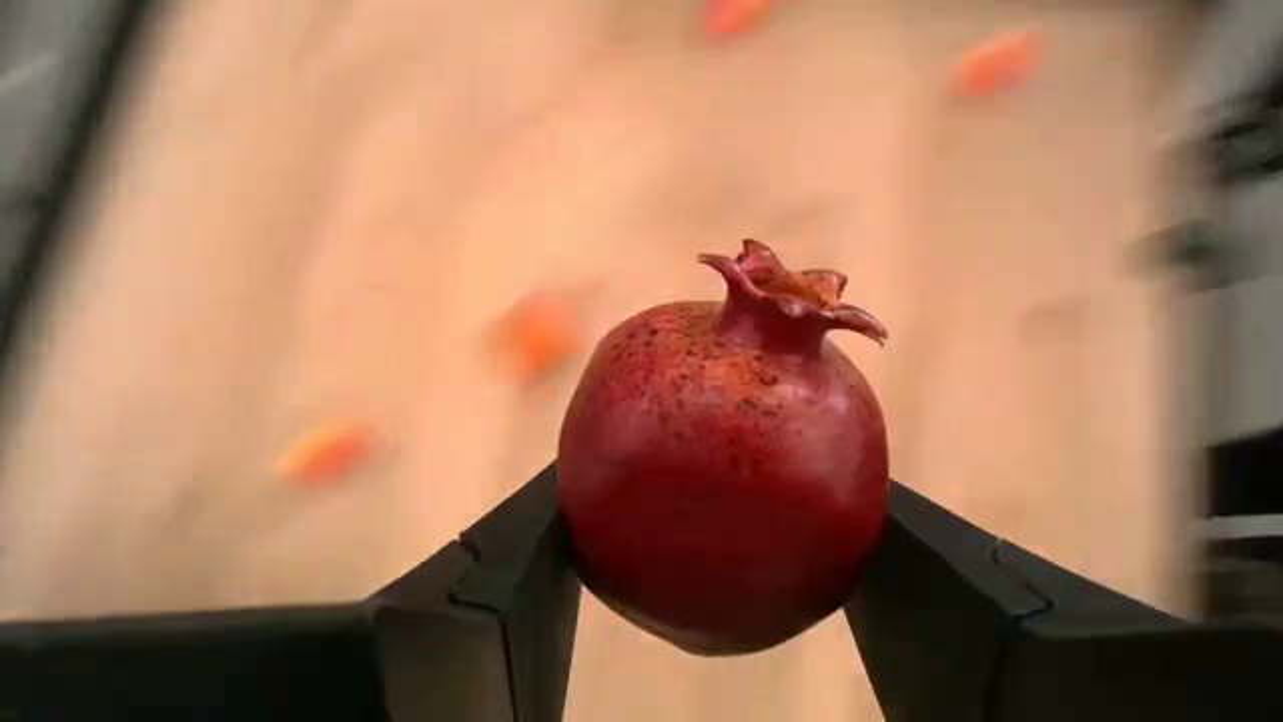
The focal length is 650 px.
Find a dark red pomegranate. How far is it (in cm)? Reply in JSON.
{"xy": [724, 482], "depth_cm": 7.2}
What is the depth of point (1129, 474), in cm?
39.9
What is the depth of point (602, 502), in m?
0.08
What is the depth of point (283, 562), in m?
0.38
